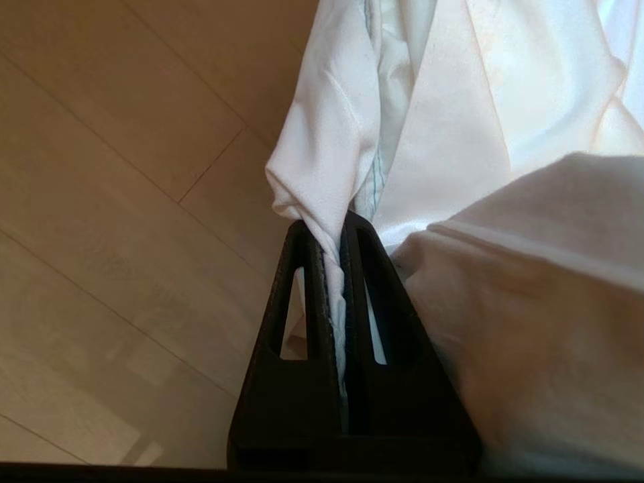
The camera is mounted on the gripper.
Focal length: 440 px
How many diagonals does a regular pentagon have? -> A regular pentagon has five diagonals.
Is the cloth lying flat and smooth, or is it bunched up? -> The cloth is bunched up and creased.
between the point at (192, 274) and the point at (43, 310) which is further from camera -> The point at (192, 274)
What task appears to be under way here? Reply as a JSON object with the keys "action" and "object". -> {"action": "gripping", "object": "pale fabric"}
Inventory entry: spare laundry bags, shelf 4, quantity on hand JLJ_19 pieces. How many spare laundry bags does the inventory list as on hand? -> The inventory lists JLJ_19 pieces on hand.
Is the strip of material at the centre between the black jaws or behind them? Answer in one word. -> Between
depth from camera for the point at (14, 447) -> 579 mm
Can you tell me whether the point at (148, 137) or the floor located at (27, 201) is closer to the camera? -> The floor located at (27, 201)
